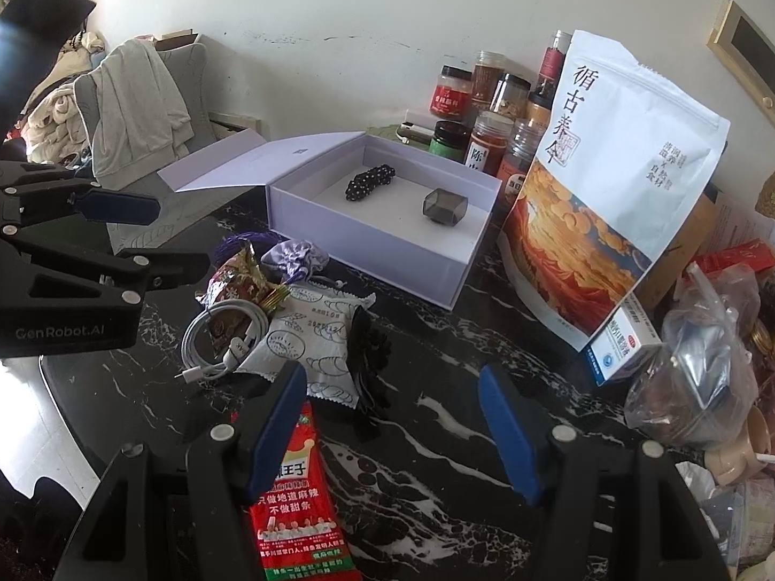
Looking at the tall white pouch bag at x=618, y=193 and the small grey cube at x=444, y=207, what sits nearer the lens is the tall white pouch bag.
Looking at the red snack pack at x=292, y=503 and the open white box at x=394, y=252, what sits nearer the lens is the red snack pack.
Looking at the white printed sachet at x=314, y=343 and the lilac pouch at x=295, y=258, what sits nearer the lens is the white printed sachet.
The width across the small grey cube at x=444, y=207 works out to 5.7cm.
